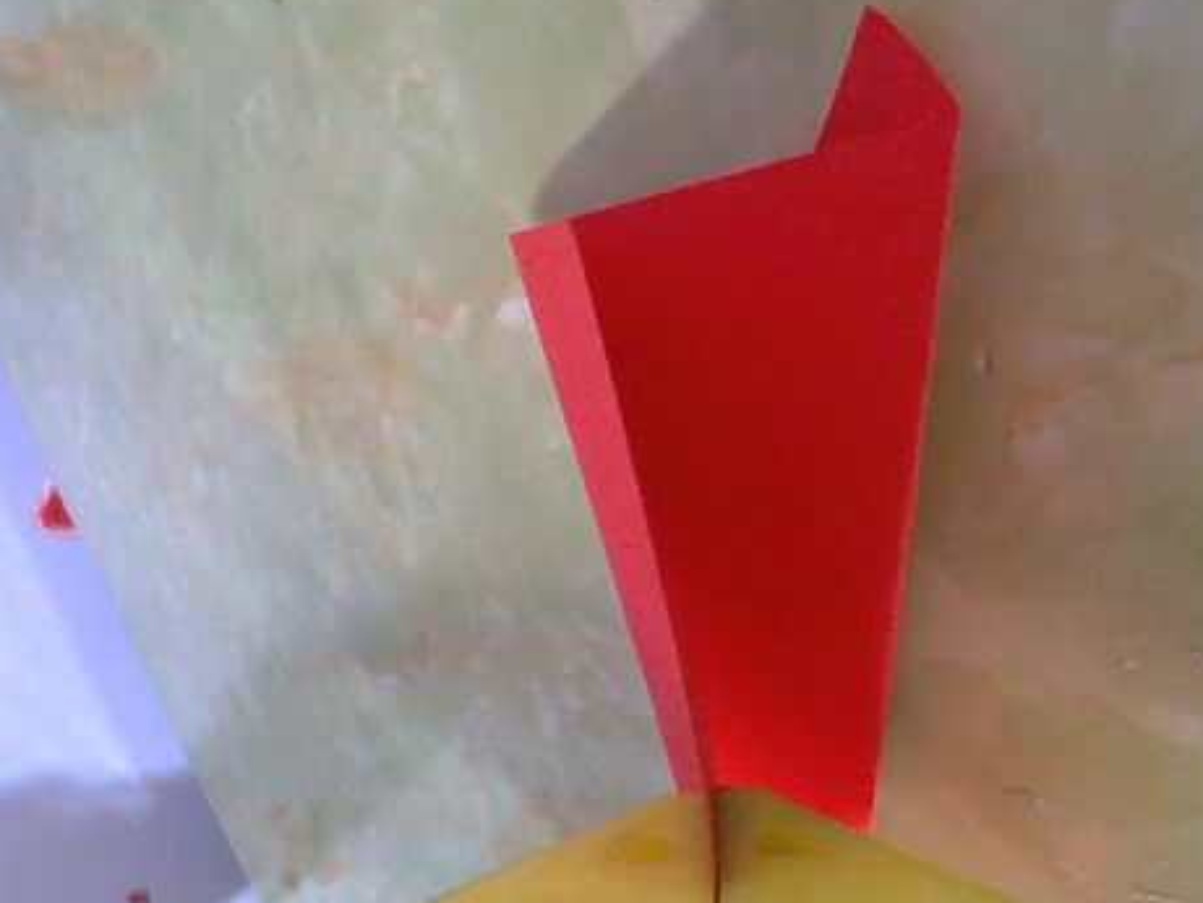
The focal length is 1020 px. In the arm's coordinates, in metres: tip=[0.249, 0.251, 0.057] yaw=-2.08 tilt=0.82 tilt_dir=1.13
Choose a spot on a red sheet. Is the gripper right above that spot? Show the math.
Red sheet: pixel (768, 497)
Going straight down, the gripper lands at: (990, 626)
Gap right in the picture ≈ -0.017 m
Gap up in the picture ≈ 0.019 m
Picture right, in the arm's axes = (cos(yaw), sin(yaw)) = (cos(-2.08), sin(-2.08)) = (-0.487, -0.873)
Picture up, in the arm's axes = (-sin(yaw), cos(yaw)) = (0.873, -0.487)
Move = gap right × picture right + gap up × picture up = -0.017 × (-0.487, -0.873) + 0.019 × (0.873, -0.487) = (0.025, 0.006) m
Goal = tip + move = (0.249, 0.251) + (0.025, 0.006) = (0.274, 0.257) m
Distance to move = √(0.025² + 0.006²) = 0.026 m
Lined up (within 0.02 m)? 0.026 ≥ 0.02, so no
